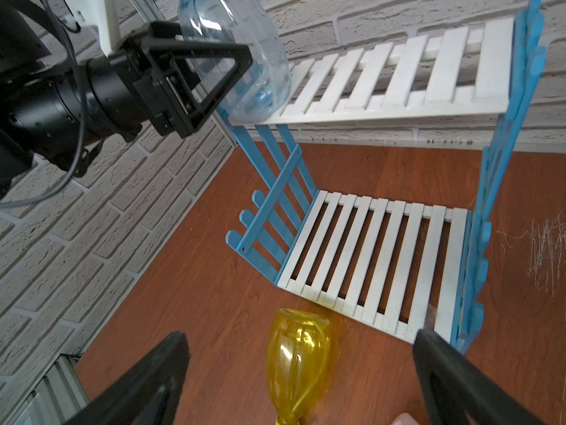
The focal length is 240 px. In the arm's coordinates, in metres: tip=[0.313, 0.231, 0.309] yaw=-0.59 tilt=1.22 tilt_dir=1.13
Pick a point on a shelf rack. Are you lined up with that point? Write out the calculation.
Shelf rack: pixel (380, 258)
Going straight down, the gripper lands at: (391, 407)
Error right in the picture: about 0.026 m (as if seen from straight overhead; perspective puts the point's pixel left of the landing spot)
Error up in the picture: about 0.182 m
Picture right, in the arm's axes = (cos(yaw), sin(yaw)) = (cos(-0.59), sin(-0.59)) = (0.831, -0.556)
Picture up, in the arm's axes = (-sin(yaw), cos(yaw)) = (0.556, 0.831)
Move = error right * picture right + error up * picture up = 0.026 * (0.831, -0.556) + 0.182 * (0.556, 0.831) = (0.123, 0.137) m
New position = tip + move = (0.313, 0.231) + (0.123, 0.137) = (0.436, 0.368) m
Distance to move = sqrt(0.123^2 + 0.137^2) = 0.184 m
Lined up (within 0.02 m)? 0.184 >= 0.02, so no
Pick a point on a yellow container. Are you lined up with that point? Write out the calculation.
Yellow container: pixel (299, 368)
Going straight down, the gripper lands at: (391, 407)
Error right in the picture: about -0.099 m
Error up in the picture: about 0.034 m
Picture right, in the arm's axes = (cos(yaw), sin(yaw)) = (cos(-0.59), sin(-0.59)) = (0.831, -0.556)
Picture up, in the arm's axes = (-sin(yaw), cos(yaw)) = (0.556, 0.831)
Move = error right * picture right + error up * picture up = -0.099 * (0.831, -0.556) + 0.034 * (0.556, 0.831) = (-0.063, 0.083) m
New position = tip + move = (0.313, 0.231) + (-0.063, 0.083) = (0.250, 0.314) m
Distance to move = sqrt((-0.063)^2 + 0.083^2) = 0.104 m
Lined up (within 0.02 m)? 0.104 >= 0.02, so no
